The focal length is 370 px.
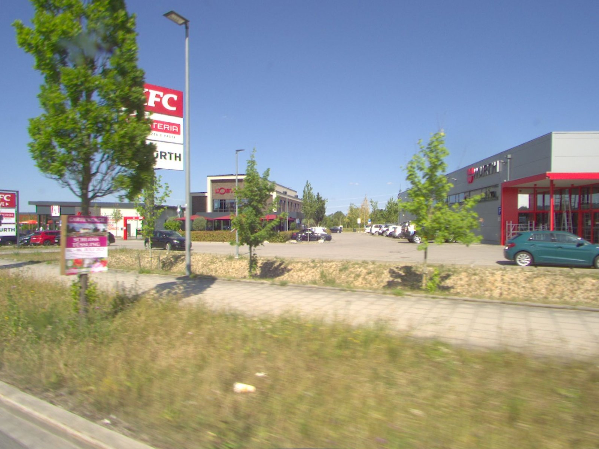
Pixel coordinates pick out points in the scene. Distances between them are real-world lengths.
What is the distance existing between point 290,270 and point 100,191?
12.7 meters

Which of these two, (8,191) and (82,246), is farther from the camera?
(8,191)

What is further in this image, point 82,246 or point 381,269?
point 381,269

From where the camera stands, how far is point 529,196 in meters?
30.8

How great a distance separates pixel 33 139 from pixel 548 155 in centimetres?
2522

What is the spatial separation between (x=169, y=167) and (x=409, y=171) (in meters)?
43.8

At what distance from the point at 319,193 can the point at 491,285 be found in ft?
136

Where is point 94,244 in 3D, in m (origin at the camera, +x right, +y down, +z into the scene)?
(-3.19, 0.31, 5.75)

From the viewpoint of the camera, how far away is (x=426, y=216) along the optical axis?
37.8ft

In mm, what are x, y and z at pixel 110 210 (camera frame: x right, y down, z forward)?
(-34820, -2447, 68031)

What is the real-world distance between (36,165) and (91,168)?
68 centimetres

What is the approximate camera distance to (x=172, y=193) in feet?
64.8

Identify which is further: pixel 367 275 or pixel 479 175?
pixel 479 175

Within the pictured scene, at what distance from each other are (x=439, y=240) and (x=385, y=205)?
140ft

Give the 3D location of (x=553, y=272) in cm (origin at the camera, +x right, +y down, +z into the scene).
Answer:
(917, 169, 1314)

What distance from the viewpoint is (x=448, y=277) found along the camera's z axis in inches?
554

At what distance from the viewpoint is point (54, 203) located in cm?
7045

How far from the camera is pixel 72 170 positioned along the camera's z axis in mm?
5236

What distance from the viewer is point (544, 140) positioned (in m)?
22.3

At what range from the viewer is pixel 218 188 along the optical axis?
60.1m

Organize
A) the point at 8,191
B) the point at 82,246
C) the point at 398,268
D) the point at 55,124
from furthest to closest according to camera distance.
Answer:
the point at 8,191 > the point at 398,268 > the point at 82,246 > the point at 55,124

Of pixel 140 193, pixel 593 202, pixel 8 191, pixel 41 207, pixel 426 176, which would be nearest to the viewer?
pixel 140 193

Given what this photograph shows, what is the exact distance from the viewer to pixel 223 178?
195 feet
